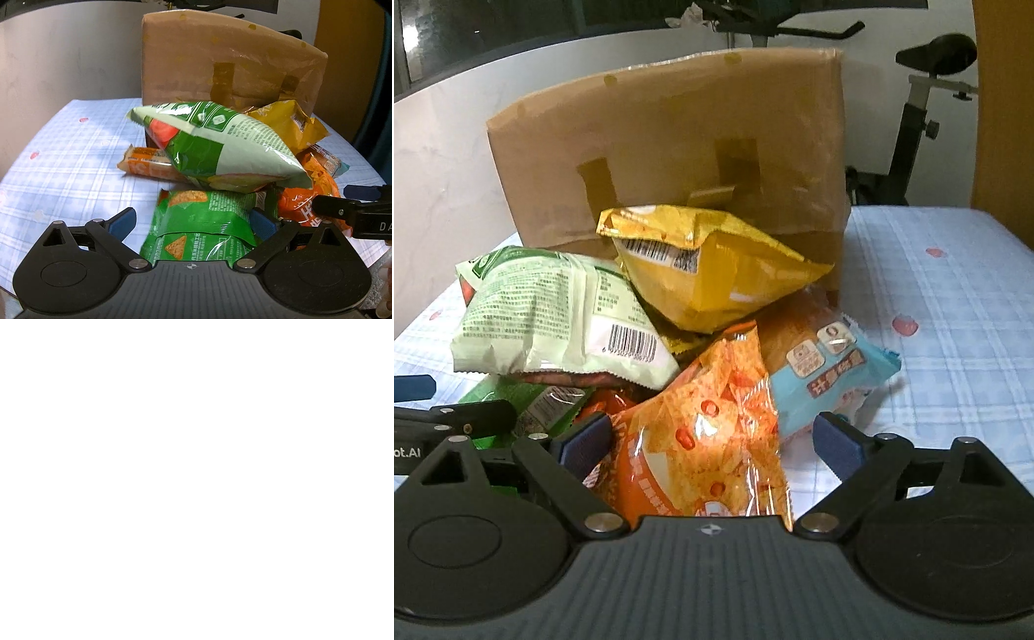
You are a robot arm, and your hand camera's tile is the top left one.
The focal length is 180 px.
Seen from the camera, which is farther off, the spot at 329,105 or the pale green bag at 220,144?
The farther one is the spot at 329,105.
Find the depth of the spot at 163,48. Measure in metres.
It's 0.20 metres away.
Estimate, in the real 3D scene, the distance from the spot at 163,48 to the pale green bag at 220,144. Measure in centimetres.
Around 16 centimetres, point to point.
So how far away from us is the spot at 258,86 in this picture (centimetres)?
It's roughly 25 centimetres from the lens.
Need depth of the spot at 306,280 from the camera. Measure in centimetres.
Approximately 5 centimetres.
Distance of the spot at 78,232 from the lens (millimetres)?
83 millimetres.
